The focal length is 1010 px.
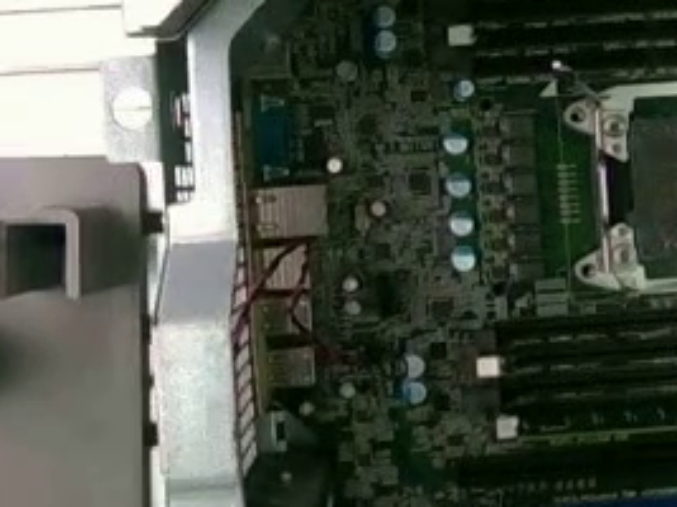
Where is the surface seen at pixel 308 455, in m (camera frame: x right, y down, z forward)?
(-0.010, 0.069, 0.360)

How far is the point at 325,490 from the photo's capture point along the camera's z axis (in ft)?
1.144

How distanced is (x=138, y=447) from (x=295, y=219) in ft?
0.381

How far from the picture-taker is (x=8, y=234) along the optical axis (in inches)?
13.79

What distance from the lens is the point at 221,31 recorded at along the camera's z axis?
0.746 ft

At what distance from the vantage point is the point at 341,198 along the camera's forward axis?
363mm

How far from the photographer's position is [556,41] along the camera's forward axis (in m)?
0.352

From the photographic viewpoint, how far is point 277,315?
0.351 metres

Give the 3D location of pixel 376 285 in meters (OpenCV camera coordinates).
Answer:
(0.014, 0.011, 0.363)

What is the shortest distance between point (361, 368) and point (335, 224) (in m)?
0.052

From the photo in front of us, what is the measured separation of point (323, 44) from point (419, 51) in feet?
0.114

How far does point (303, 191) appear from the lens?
1.096 ft

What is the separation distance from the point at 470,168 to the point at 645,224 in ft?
0.216

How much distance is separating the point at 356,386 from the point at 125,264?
9.9 cm

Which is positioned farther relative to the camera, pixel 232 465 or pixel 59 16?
pixel 59 16

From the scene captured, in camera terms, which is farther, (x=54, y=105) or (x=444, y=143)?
(x=54, y=105)

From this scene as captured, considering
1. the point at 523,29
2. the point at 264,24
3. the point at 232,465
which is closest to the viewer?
the point at 232,465

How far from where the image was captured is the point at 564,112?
355mm

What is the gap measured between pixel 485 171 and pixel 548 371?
7.5 centimetres

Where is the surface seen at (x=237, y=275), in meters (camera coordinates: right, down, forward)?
(-0.022, 0.004, 0.227)

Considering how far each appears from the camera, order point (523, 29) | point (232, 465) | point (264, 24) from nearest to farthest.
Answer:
point (232, 465), point (264, 24), point (523, 29)

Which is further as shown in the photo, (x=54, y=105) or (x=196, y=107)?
(x=54, y=105)

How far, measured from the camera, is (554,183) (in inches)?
14.04
